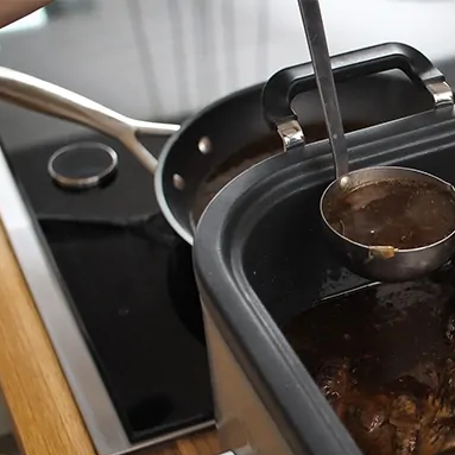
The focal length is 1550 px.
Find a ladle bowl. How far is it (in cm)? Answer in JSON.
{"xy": [390, 254], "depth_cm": 107.5}
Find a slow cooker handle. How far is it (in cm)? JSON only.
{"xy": [347, 71], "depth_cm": 112.0}
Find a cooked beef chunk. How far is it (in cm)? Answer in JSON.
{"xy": [408, 414], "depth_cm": 106.8}
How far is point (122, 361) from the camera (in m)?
1.206
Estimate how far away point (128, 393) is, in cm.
117.8
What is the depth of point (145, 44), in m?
1.637
